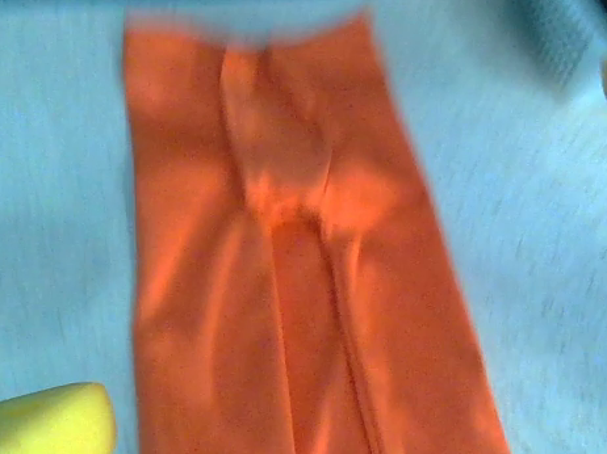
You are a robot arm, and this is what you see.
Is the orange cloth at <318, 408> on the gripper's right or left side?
left
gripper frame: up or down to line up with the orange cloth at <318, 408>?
down
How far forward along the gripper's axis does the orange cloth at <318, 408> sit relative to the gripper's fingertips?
18.1 centimeters
